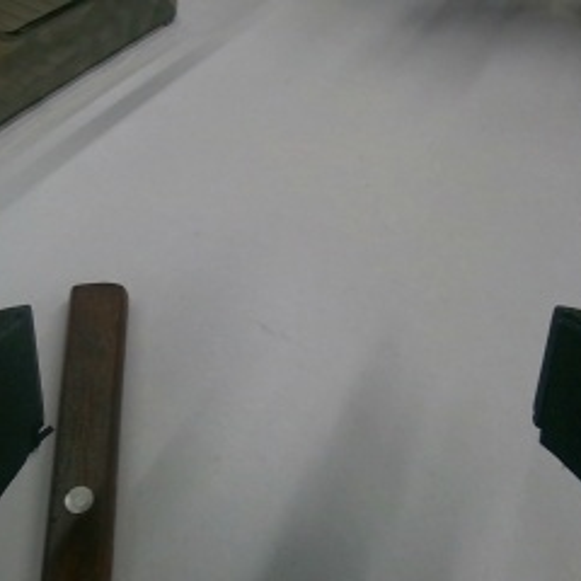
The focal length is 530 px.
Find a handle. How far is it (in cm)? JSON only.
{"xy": [85, 436], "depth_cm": 12.2}
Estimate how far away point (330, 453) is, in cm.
13.8
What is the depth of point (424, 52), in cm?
27.6
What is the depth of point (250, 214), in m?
0.188
